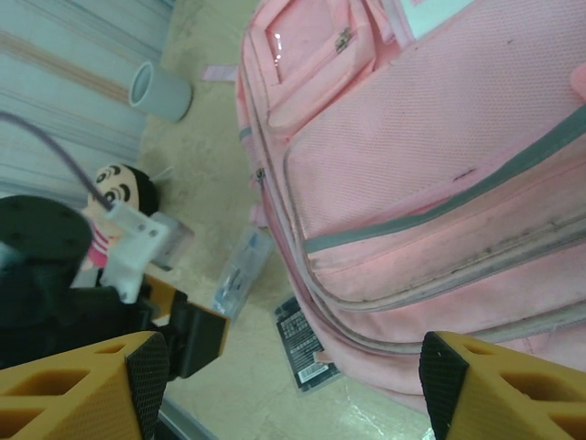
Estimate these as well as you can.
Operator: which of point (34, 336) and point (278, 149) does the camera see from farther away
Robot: point (278, 149)
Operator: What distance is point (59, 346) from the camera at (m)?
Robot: 0.233
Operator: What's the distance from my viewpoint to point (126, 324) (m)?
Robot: 0.276
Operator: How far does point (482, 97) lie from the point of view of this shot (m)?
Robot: 0.198
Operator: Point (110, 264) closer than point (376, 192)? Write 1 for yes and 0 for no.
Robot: 0
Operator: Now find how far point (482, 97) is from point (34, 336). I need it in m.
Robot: 0.301
